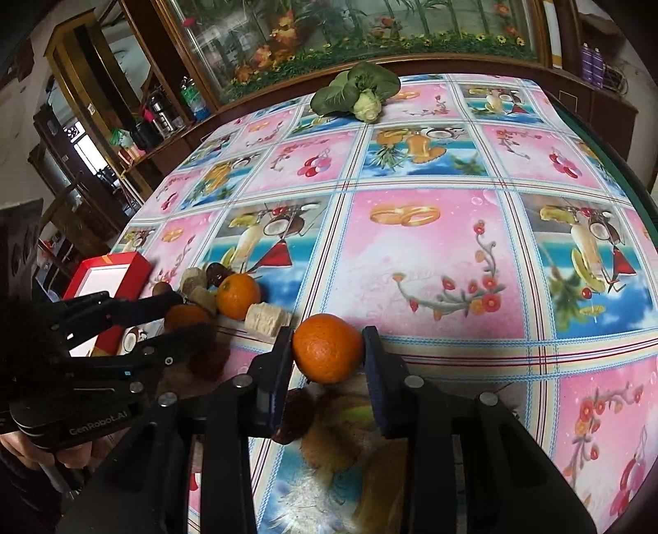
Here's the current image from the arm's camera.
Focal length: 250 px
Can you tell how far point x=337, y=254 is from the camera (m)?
0.181
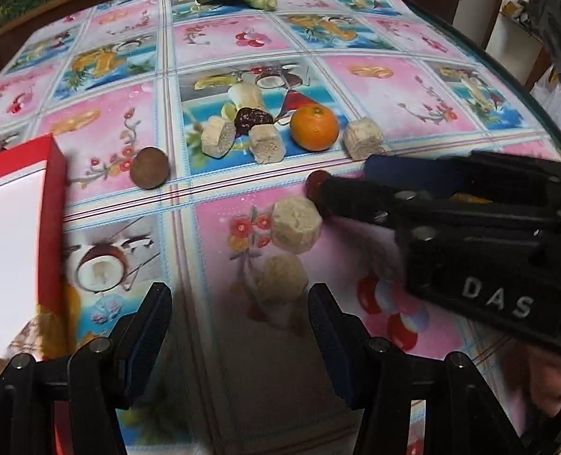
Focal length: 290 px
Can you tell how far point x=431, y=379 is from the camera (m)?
0.069
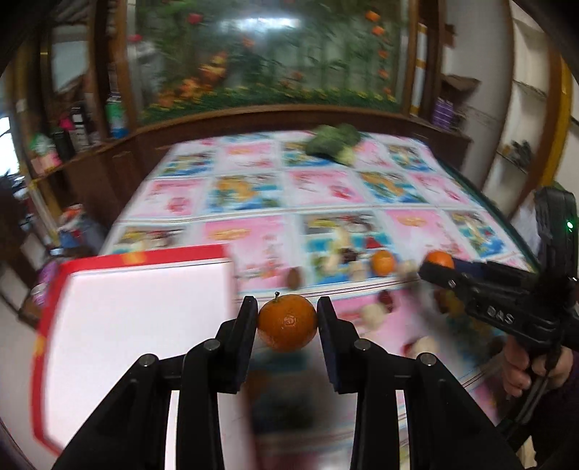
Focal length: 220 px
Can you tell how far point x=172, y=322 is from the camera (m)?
0.198
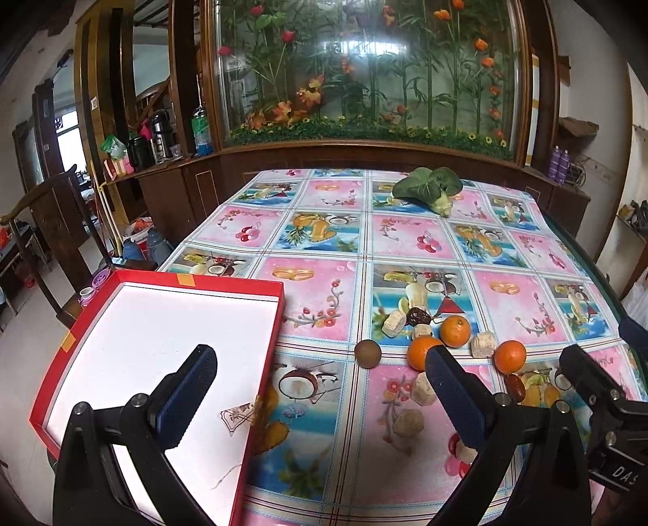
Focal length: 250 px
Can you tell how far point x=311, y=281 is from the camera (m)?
0.305
